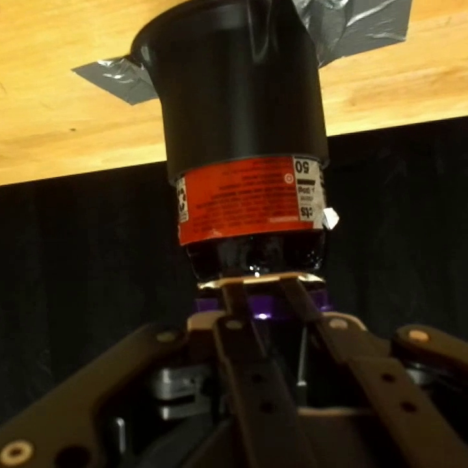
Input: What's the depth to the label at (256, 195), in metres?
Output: 0.211 metres
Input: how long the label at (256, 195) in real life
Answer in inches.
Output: 2.7 inches
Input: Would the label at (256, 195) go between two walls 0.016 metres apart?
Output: nope
